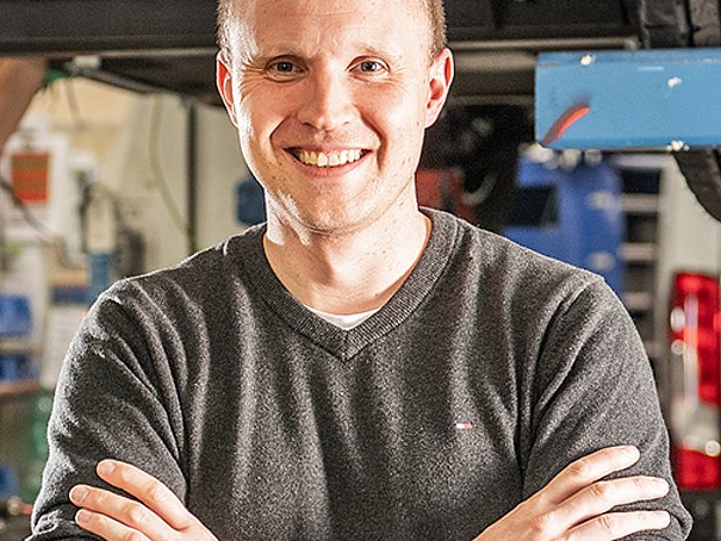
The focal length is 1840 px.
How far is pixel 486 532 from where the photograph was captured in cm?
180

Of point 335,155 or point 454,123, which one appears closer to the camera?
point 335,155

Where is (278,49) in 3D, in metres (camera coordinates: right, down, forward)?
(-0.09, -0.23, 1.91)

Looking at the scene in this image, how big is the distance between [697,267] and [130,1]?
11.4 ft

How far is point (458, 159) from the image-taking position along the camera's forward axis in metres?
4.25

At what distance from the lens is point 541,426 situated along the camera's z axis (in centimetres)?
187

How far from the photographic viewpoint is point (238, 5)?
1962mm

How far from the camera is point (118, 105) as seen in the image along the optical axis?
29.6 feet

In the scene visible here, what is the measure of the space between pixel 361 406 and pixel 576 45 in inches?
37.2

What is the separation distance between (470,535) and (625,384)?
8.8 inches

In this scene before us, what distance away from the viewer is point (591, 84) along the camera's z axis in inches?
78.8

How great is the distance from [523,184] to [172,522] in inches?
177

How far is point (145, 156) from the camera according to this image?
4.54 meters

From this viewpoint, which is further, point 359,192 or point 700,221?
point 700,221

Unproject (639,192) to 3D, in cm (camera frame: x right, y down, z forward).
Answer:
(118, -33, 786)

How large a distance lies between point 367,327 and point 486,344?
0.41 feet

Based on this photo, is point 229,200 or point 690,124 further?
point 229,200

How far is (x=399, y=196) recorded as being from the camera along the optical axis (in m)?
1.94

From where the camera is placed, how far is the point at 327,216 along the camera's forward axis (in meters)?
1.89

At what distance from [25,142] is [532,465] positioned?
5.49 meters

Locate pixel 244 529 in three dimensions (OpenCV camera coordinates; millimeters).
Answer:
(-118, 264, 1869)

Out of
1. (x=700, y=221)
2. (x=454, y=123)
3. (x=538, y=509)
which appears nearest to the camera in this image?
(x=538, y=509)

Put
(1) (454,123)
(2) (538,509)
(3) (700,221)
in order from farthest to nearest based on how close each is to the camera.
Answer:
(3) (700,221) → (1) (454,123) → (2) (538,509)
